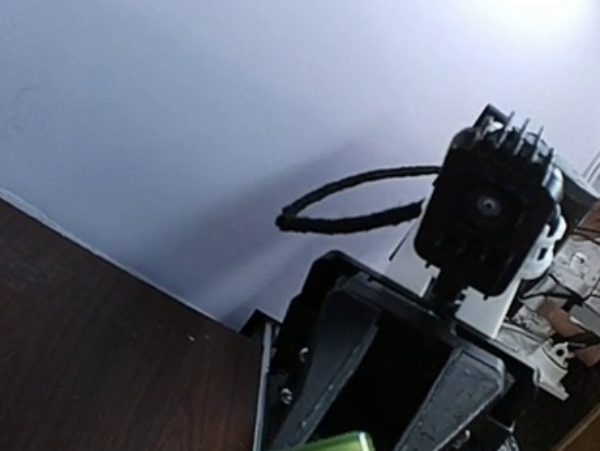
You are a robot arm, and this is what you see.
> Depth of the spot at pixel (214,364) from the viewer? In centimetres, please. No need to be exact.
64 cm
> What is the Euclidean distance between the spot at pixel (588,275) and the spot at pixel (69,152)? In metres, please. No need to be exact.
0.82 m
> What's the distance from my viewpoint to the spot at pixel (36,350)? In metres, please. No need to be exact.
0.48 m
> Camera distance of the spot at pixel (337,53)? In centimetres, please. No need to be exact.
66 cm
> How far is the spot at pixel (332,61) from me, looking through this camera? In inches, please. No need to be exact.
26 in
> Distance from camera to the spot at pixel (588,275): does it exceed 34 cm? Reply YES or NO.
YES
